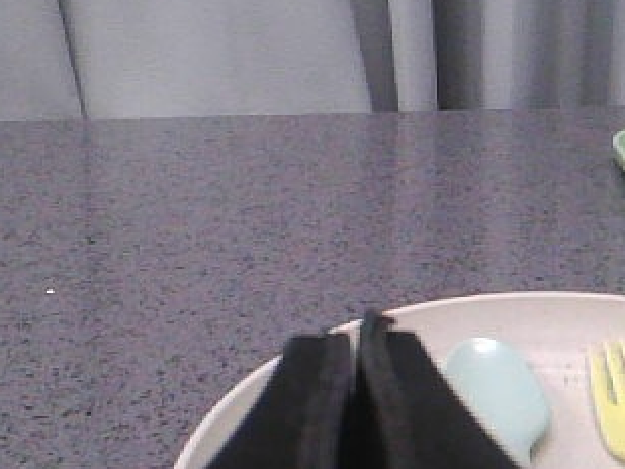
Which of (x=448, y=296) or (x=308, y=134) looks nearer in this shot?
(x=448, y=296)

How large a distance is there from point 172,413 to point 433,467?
0.803 ft

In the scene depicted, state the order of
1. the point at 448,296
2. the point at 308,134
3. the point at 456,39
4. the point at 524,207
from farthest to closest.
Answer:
1. the point at 456,39
2. the point at 308,134
3. the point at 524,207
4. the point at 448,296

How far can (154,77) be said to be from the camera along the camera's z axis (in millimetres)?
663

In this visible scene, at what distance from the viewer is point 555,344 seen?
32.4 centimetres

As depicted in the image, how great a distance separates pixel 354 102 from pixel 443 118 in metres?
0.06

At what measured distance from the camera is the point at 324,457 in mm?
90

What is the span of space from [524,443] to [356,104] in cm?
41.0

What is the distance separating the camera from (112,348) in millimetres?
366

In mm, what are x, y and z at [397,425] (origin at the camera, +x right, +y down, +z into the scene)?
(8, 18, 94)

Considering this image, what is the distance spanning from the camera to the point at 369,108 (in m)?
0.67

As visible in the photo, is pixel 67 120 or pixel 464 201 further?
pixel 67 120

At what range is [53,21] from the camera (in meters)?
0.65

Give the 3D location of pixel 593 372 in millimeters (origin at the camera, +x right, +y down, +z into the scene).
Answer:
(88, 43, 313)

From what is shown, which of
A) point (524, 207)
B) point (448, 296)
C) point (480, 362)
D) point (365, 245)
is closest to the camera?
point (480, 362)

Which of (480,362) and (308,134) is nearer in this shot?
(480,362)

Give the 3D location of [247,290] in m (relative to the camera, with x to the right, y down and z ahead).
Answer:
(-0.026, 0.022, 0.406)

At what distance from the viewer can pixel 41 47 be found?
652 mm

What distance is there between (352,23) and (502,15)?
9.8 cm

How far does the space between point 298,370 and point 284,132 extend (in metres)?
0.52

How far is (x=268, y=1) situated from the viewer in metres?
0.64

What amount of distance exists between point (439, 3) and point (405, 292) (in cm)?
31.1

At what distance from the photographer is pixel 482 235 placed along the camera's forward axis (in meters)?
0.45
